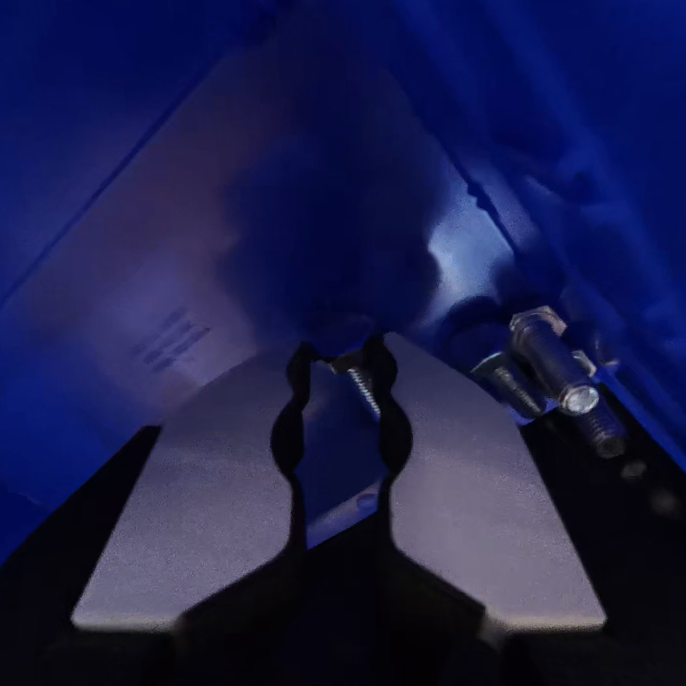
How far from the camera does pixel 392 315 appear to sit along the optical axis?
0.15 m

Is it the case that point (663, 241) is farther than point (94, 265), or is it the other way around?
point (94, 265)

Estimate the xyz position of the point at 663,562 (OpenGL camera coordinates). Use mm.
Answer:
(44, -31, -67)

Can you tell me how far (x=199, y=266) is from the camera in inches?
5.42

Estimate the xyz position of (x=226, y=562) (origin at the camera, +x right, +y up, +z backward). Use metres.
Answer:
(-0.016, -0.030, -0.067)

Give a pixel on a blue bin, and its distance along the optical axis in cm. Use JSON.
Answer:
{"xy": [70, 37], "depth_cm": 6.9}

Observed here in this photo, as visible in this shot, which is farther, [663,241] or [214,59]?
[214,59]

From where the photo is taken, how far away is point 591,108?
4.2 cm

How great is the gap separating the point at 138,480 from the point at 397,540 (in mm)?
43

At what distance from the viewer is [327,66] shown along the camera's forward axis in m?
0.12

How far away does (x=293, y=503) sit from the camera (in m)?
0.08

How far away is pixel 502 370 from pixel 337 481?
7.9 centimetres

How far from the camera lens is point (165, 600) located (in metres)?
0.06

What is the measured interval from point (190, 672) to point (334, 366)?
0.269 ft

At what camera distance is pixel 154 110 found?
116mm

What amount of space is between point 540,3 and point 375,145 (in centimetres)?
8.8

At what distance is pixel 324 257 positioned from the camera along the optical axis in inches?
5.41

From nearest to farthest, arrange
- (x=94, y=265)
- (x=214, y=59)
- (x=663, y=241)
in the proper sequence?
(x=663, y=241) < (x=214, y=59) < (x=94, y=265)
